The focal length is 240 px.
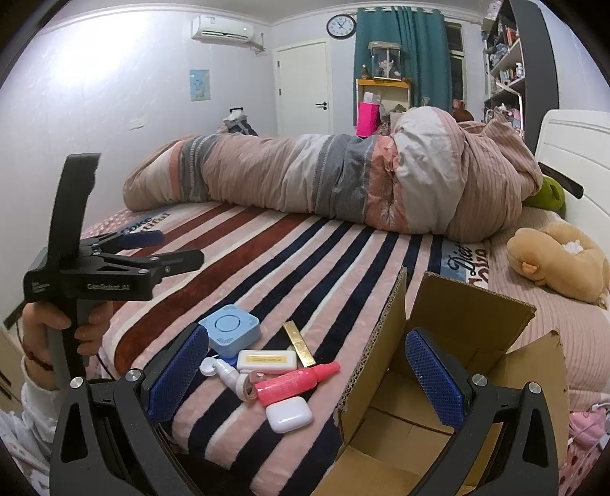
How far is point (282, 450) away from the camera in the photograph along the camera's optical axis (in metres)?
0.208

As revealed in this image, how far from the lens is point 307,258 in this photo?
54.5 centimetres

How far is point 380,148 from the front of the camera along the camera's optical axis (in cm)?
56.2

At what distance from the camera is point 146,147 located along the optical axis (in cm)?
175.2

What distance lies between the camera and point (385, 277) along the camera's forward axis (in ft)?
1.567

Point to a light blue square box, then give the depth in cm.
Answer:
(229, 331), 33.0 cm

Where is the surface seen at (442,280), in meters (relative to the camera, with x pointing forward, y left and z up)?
(0.190, -0.127, -0.018)

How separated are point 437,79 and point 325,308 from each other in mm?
2900

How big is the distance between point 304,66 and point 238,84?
0.990m

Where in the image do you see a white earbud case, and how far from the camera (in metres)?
[289, 414], 0.234 metres

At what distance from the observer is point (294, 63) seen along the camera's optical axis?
2.514 meters

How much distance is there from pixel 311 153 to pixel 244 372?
58.4 centimetres

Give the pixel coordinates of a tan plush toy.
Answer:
(561, 260)

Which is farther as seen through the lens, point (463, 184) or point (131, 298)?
point (463, 184)

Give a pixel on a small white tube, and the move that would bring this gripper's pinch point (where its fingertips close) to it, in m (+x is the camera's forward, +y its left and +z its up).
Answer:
(227,374), offset (0.146, 0.104, -0.115)

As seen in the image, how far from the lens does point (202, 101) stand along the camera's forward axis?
2.072 meters

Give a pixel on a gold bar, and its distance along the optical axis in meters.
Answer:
(298,342), 0.335 meters

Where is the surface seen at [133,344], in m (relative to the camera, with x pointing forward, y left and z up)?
(0.327, 0.315, -0.154)

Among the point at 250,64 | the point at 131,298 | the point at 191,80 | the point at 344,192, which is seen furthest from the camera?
the point at 250,64

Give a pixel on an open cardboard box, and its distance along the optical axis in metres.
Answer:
(486, 342), 0.185 metres

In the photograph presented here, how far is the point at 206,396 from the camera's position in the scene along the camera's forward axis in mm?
266

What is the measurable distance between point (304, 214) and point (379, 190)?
26.1 centimetres
